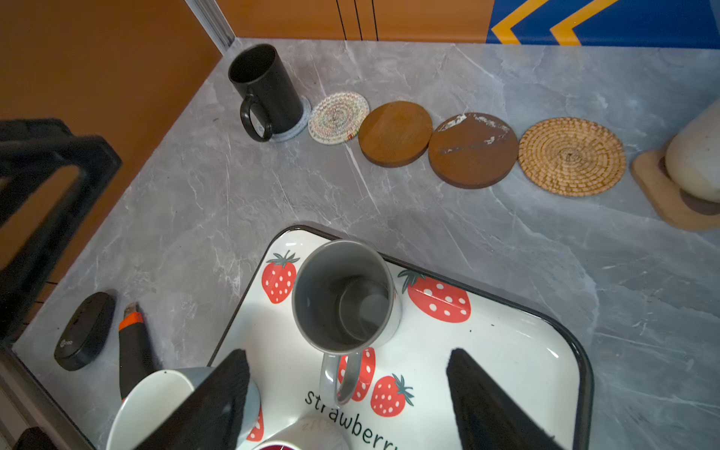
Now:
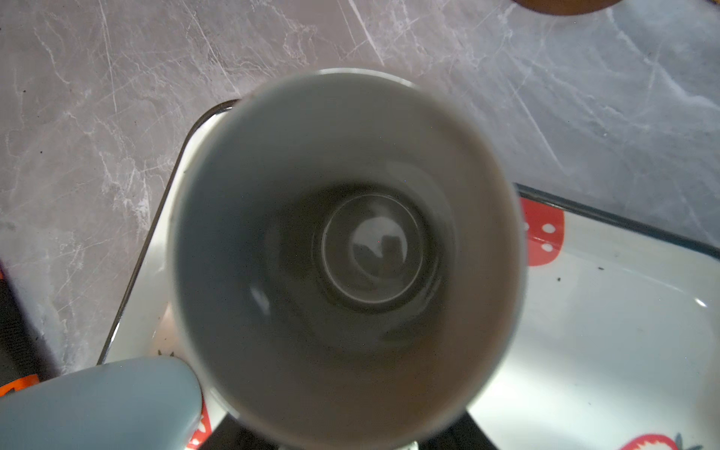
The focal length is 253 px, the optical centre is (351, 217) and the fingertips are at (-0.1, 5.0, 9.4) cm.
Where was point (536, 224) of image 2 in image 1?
[455, 298]
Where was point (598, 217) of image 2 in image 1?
[487, 296]
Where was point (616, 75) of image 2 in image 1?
[496, 220]
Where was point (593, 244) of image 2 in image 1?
[487, 311]
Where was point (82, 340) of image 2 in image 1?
[187, 365]
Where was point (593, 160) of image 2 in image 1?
[487, 264]
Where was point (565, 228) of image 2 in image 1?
[470, 301]
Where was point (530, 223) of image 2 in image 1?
[452, 298]
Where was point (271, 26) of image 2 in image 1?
[318, 185]
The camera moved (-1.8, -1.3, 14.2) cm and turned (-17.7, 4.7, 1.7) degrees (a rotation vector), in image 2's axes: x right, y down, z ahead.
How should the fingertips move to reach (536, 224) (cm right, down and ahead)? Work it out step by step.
Match in image 1: (455, 298)
Lens distortion: small
Corrected for the turn = (455, 298) rotated by (17.7, -4.7, -1.7) degrees = (428, 214)
Parallax in x = 428 - 536 = -108 px
Pixels from centre = 428 - 351 = 77 px
Depth = (focal length * move right - pixels from centre * move ahead) / parallax = (253 * (-1.8) - 77 * 14.2) / (-108) = (-455.4 - 1093.4) / (-108) = -1548.8 / (-108) = 14.3 cm
Right of the camera = (x - centre x) * depth / focal length = (536 - 351) * 14.3 / 253 = 10.5 cm
Down from the camera = (y - centre y) * depth / focal length = (224 - 217) * 14.3 / 253 = 0.4 cm
From the fingertips = (right, down, depth) - fingertips = (10.5, 0.4, 14.3) - (-0.1, 5.0, 9.4) = (10.6, -4.6, 4.9) cm
Would closing now pinch that exact spot? no
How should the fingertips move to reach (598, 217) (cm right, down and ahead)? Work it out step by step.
Match in image 1: (487, 296)
Lens distortion: small
Corrected for the turn = (487, 296) rotated by (17.7, -4.7, -1.7) degrees = (457, 211)
Parallax in x = 457 - 598 = -141 px
Pixels from centre = 457 - 351 = 106 px
Depth = (focal length * move right - pixels from centre * move ahead) / parallax = (253 * (-1.8) - 106 * 14.2) / (-141) = (-455.4 - 1505.2) / (-141) = -1960.6 / (-141) = 13.9 cm
Right of the camera = (x - centre x) * depth / focal length = (598 - 351) * 13.9 / 253 = 13.6 cm
Down from the camera = (y - centre y) * depth / focal length = (217 - 217) * 13.9 / 253 = 0.0 cm
From the fingertips = (right, down, depth) - fingertips = (13.6, 0.0, 13.9) - (-0.1, 5.0, 9.4) = (13.7, -5.0, 4.5) cm
Would closing now pinch that exact spot? no
